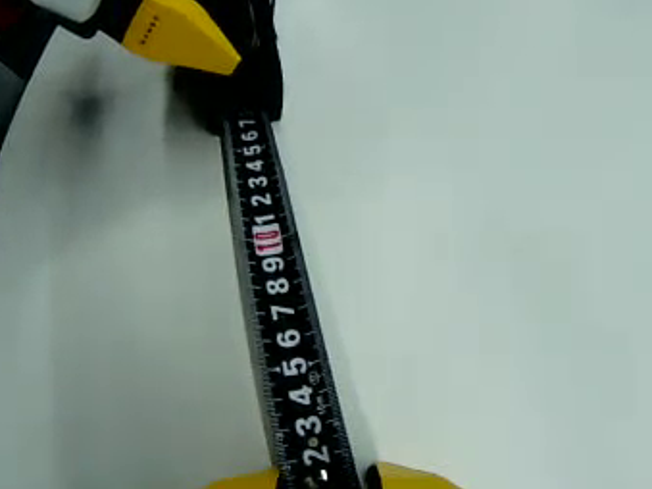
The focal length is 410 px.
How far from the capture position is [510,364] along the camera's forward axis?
136 millimetres

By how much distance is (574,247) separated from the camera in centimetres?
15.9

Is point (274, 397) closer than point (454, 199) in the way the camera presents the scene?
Yes

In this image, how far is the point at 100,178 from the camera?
195mm

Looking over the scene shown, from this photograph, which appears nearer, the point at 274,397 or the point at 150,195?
the point at 274,397

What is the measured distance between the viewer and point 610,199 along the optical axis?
17.1 centimetres

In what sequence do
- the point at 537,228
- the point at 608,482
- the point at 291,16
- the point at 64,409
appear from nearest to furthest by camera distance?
the point at 608,482
the point at 64,409
the point at 537,228
the point at 291,16

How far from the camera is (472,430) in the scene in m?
0.125

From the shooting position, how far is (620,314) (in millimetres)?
141

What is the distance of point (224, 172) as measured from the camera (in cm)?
18.6

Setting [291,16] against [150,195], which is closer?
[150,195]

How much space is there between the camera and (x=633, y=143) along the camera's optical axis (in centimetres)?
19.1

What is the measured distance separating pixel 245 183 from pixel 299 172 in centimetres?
3.3

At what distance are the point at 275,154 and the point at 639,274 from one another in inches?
7.03

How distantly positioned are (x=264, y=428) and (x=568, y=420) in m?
0.113

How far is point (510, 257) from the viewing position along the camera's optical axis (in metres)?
0.158

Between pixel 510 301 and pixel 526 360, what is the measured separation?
25mm

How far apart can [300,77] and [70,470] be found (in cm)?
22.9

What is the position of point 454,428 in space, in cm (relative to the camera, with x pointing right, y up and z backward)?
(4.5, -6.3, -12.6)

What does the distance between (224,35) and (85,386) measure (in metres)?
0.156

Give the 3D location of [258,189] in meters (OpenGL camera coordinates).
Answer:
(-0.027, 0.022, -0.159)

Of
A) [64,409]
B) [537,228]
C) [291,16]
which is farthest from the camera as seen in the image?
[291,16]

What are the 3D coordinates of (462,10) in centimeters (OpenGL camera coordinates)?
(10.3, 18.2, -26.3)
